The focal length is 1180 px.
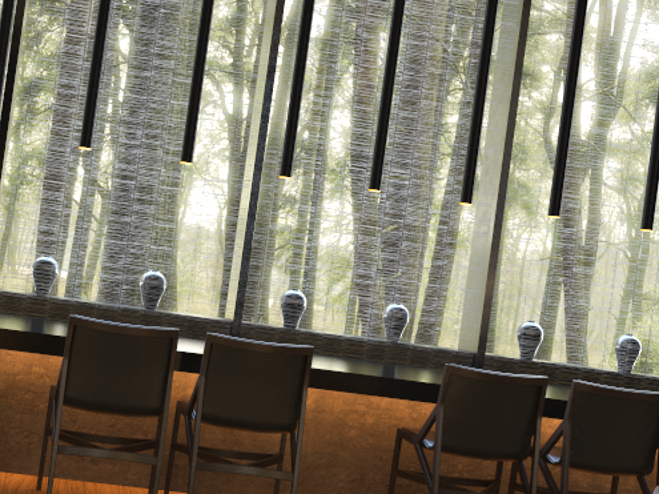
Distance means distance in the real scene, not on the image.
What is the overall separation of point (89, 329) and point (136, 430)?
99 centimetres

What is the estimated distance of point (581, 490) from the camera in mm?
6107

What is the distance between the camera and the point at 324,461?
580 cm

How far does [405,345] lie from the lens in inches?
284

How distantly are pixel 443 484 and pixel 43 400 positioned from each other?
1.89 metres

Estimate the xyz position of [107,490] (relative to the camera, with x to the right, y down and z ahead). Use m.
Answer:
(-1.03, 1.13, 5.40)

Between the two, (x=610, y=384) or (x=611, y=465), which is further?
(x=610, y=384)

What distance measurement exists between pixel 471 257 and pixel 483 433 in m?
2.24

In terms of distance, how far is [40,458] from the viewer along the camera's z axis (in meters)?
5.18

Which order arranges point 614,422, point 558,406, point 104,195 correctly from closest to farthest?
point 614,422, point 558,406, point 104,195

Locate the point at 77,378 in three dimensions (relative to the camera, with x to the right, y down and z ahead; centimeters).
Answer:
(-104, 55, 481)

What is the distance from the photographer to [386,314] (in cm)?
726

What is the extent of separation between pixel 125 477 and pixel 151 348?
1040 mm

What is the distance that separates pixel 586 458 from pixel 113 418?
2.16m

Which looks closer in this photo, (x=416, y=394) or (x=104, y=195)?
(x=416, y=394)

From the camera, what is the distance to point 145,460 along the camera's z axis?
4.82 m

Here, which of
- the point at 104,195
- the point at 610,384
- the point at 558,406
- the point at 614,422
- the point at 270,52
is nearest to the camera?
the point at 614,422

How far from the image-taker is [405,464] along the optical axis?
5.90 m

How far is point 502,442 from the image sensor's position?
523 cm

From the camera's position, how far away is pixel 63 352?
5180 mm

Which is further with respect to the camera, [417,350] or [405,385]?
[417,350]

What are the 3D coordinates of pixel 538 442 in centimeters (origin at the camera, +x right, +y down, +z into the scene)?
(89, 84, 522)

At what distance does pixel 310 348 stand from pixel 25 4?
301 centimetres
